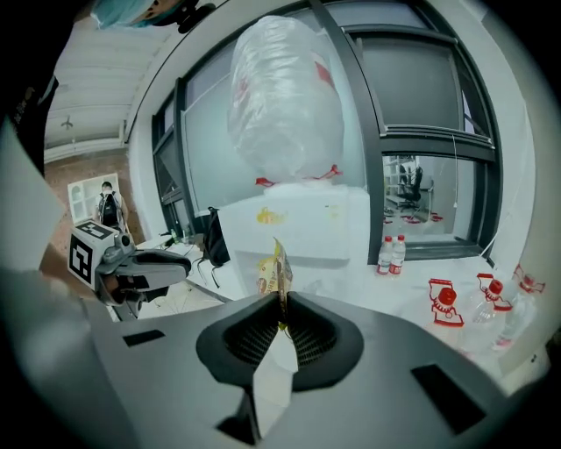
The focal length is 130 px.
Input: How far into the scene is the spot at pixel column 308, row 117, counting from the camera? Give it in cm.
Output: Roughly 17.4 centimeters
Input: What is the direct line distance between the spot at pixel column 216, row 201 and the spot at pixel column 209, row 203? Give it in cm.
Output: Roughly 13.2 centimeters
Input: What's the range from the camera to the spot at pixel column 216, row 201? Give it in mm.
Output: Roughly 1246 millimeters
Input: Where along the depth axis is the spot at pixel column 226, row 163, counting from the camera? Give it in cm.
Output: Roughly 105.7 centimeters
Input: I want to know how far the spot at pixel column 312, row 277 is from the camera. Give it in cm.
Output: Roughly 27.8 centimeters
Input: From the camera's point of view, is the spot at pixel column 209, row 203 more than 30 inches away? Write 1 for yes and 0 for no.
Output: 1
